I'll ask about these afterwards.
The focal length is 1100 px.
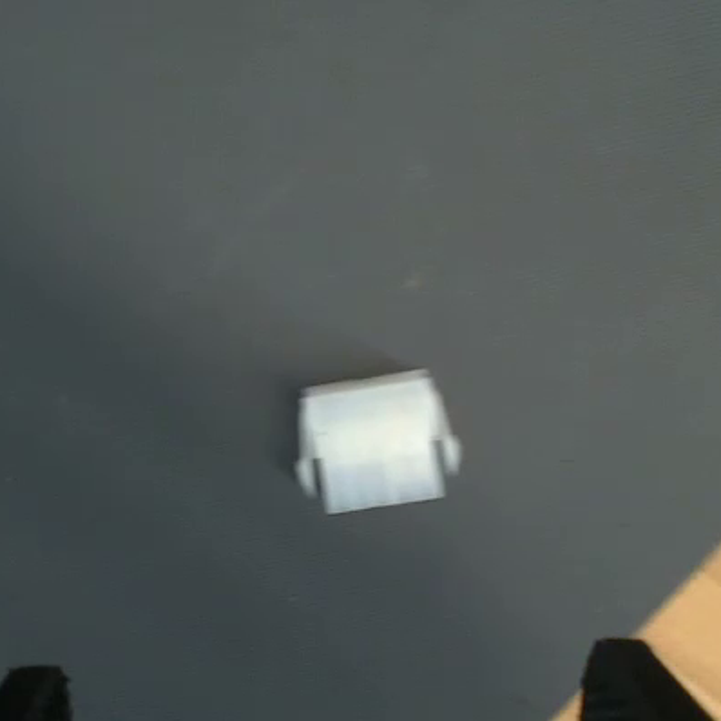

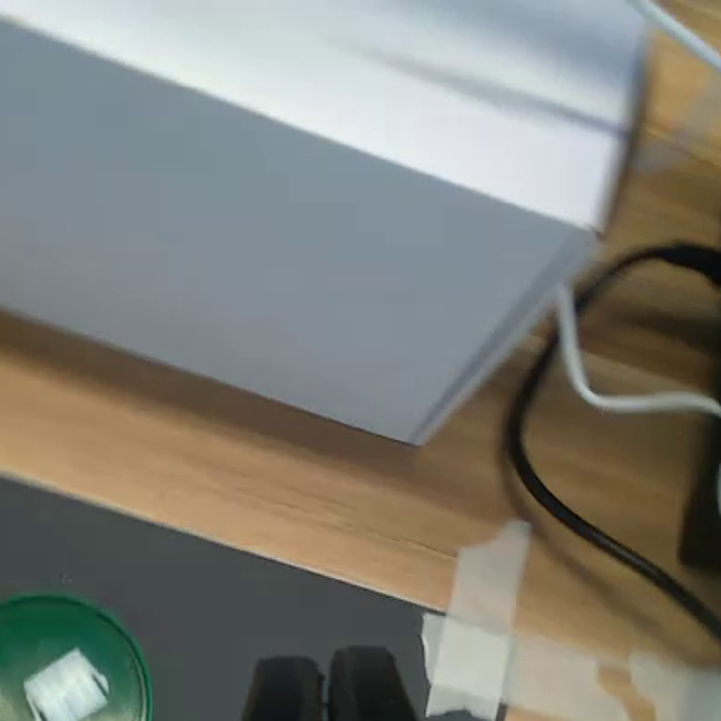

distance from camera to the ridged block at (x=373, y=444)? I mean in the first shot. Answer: About 8.1 inches from the camera.
